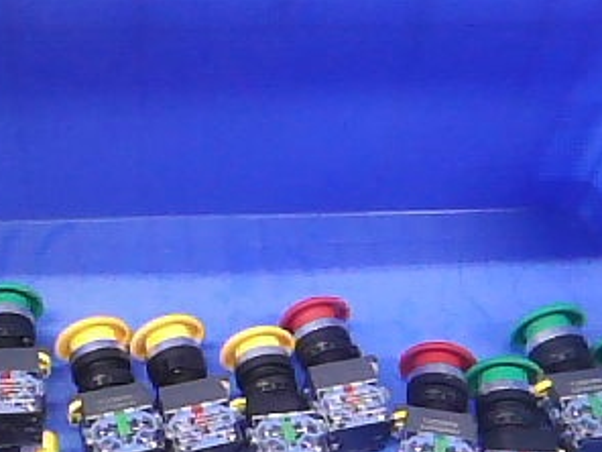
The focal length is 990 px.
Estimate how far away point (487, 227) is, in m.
0.590
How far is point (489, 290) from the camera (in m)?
0.558
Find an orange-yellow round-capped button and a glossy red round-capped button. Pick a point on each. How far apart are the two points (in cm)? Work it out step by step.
Orange-yellow round-capped button: at (96, 328), depth ≈ 48.9 cm
Glossy red round-capped button: at (434, 351), depth ≈ 48.9 cm
Difference in the image plane ≈ 16.6 cm
Depth difference = 48.9 - 48.9 = 0.0 cm
Straight-line distance = sqrt(difference in the image plane^2 + depth difference^2) = sqrt(16.6^2 + 0.0^2) = 16.6 cm
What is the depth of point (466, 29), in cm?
50.2
